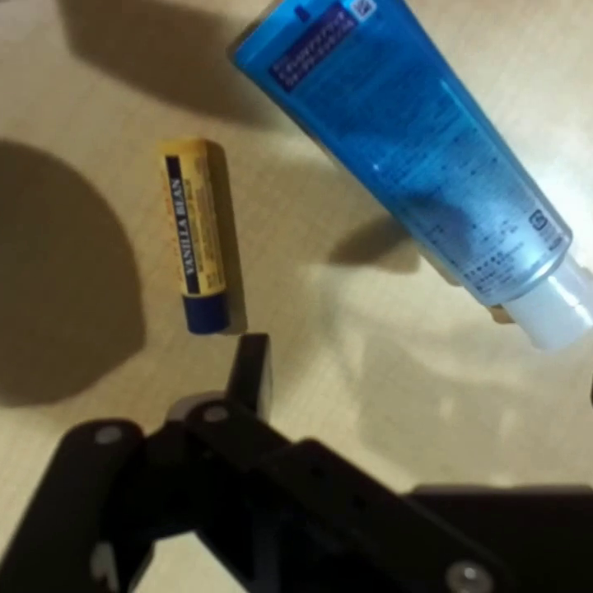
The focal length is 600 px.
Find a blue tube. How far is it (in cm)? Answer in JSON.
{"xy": [339, 56], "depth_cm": 18.9}
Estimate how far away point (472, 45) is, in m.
0.203
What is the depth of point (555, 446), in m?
0.260
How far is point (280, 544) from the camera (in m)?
0.097
